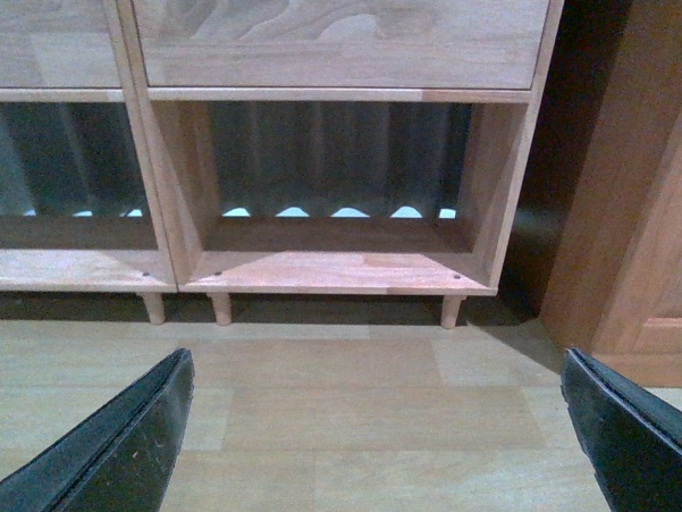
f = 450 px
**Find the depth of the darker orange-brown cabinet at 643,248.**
25.8 inches.

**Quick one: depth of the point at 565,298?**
33.8 inches.

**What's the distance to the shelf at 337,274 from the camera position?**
35.0 inches.

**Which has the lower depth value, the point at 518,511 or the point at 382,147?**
The point at 518,511.

